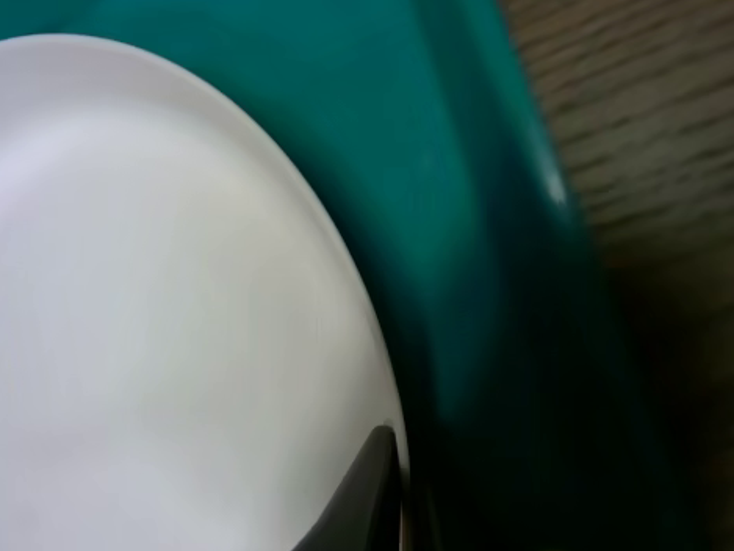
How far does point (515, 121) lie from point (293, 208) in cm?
5.0

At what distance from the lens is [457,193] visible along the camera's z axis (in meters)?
0.097

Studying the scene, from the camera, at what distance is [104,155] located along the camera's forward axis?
132 mm

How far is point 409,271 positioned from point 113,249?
0.079 m

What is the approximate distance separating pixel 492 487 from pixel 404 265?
4.6 centimetres

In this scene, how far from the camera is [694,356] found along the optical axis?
0.277 ft

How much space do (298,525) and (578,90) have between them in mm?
106

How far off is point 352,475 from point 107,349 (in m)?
0.087

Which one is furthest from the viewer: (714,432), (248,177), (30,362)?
(30,362)

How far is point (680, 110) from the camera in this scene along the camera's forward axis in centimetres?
8.6

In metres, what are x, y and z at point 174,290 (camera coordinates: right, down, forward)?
(-0.046, 0.004, 0.125)

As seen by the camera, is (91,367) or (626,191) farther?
(91,367)

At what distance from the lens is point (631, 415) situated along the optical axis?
0.086m

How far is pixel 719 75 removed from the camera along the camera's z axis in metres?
0.084

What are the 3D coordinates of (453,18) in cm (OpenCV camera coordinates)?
(1.7, -5.0, 9.7)

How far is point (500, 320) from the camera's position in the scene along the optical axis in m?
0.094

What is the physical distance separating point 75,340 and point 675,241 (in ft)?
0.465

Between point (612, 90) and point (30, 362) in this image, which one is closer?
point (612, 90)

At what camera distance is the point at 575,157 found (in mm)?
92

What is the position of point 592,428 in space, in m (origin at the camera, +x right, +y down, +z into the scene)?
(0.040, 0.027, 0.088)

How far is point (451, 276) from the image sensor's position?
97 millimetres

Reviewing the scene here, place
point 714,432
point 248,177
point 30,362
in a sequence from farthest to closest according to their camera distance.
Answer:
point 30,362, point 248,177, point 714,432
